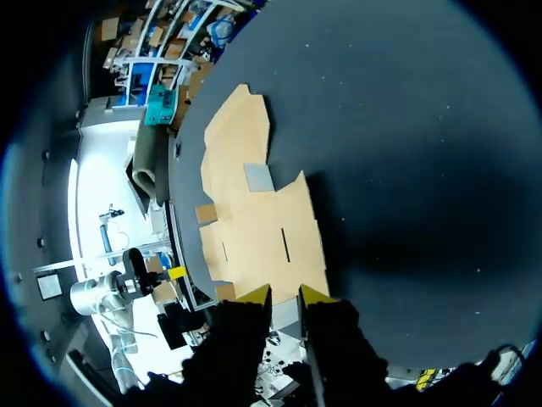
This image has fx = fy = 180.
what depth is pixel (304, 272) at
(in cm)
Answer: 20.6 centimeters.
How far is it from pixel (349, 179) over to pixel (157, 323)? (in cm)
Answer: 333.7 centimeters.
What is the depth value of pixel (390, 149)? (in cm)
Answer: 12.1 centimeters.
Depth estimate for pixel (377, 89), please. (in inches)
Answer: 4.5 inches.
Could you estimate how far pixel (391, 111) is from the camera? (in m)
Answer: 0.112 meters.
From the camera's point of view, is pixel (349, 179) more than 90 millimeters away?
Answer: Yes.
